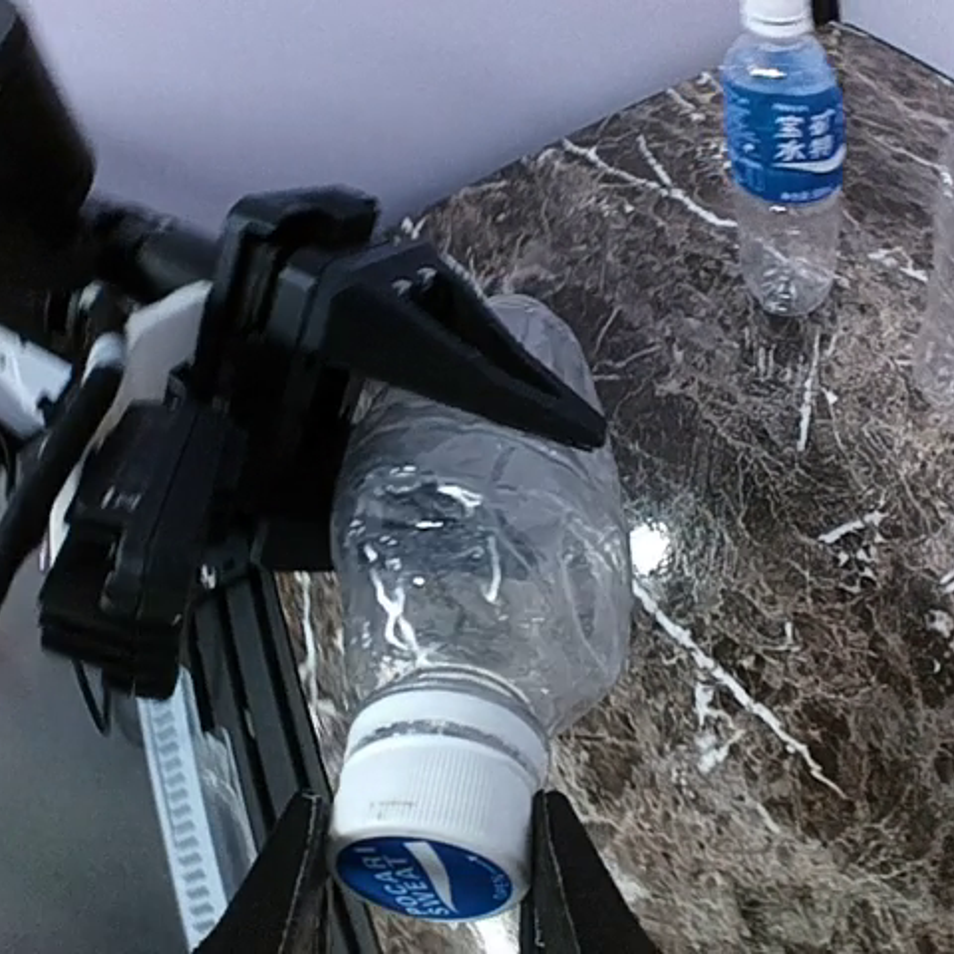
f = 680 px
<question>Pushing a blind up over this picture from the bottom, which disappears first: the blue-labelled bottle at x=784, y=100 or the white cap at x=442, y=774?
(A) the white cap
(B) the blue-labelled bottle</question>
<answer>A</answer>
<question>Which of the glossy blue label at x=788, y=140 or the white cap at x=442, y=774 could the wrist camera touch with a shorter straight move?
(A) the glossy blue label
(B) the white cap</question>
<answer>B</answer>
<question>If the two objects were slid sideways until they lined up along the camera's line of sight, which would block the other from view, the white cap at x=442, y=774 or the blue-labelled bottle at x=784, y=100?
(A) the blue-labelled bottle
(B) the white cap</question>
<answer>B</answer>
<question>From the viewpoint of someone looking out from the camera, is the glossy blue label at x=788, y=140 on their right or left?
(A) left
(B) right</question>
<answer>B</answer>
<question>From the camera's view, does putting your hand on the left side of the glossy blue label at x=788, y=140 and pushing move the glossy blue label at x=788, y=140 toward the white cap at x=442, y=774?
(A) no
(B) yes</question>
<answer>A</answer>
